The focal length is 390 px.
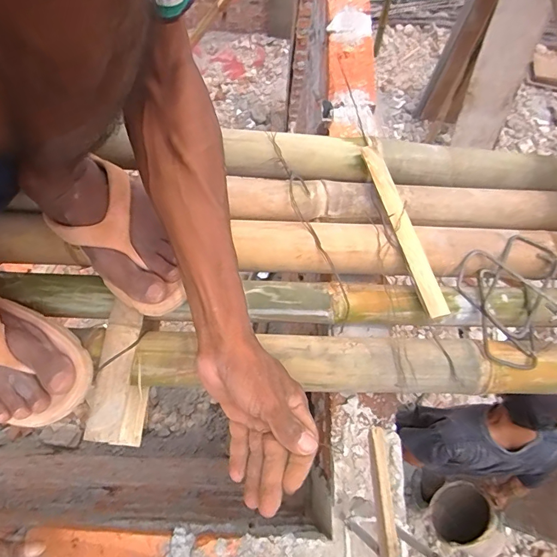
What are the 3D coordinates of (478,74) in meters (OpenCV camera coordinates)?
(1.141, -1.160, 2.250)

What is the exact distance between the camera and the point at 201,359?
35.4 centimetres

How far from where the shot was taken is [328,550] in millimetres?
432

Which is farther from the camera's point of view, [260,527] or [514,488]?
[514,488]

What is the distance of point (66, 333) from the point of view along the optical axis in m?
0.42

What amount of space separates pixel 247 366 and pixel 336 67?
0.54 meters

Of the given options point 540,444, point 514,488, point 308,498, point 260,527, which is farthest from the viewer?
point 514,488

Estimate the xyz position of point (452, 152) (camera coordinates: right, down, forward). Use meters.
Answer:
(0.243, -0.175, 0.550)

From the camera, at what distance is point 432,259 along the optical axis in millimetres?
474

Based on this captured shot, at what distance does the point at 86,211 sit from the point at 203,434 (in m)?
2.01

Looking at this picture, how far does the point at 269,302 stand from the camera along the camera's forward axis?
46.4 cm

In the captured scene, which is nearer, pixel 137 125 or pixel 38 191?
pixel 137 125

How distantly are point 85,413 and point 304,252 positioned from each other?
6.937 feet

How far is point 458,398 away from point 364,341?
2129mm

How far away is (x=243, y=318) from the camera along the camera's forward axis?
1.146 feet

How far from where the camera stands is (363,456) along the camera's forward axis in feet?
1.47

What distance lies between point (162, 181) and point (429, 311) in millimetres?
310

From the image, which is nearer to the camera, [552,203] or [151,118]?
[151,118]

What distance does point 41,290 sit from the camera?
456mm

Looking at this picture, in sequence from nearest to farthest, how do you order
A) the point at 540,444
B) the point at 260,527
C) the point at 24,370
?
1. the point at 24,370
2. the point at 260,527
3. the point at 540,444

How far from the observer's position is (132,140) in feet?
1.14

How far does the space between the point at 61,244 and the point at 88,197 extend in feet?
0.32

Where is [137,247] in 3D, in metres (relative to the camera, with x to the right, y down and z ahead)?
(-0.148, -0.032, 0.414)
